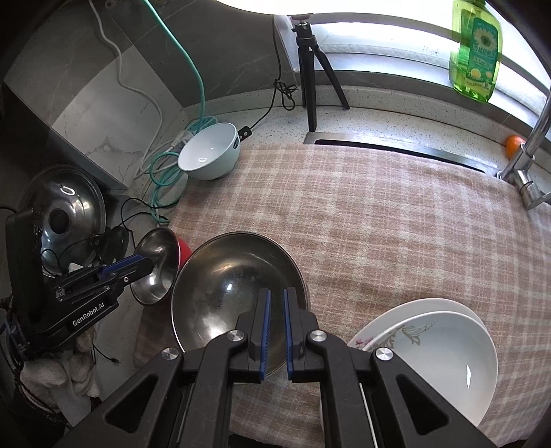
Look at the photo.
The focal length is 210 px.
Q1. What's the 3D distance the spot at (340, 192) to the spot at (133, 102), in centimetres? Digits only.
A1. 52.5

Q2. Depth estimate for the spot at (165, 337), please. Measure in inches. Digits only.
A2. 10.5

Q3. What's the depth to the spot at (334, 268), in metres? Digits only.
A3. 0.231

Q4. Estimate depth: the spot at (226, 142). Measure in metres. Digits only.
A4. 0.321

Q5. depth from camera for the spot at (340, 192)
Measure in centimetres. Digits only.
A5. 26.3

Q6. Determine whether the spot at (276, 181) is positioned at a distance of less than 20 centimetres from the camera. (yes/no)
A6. No.

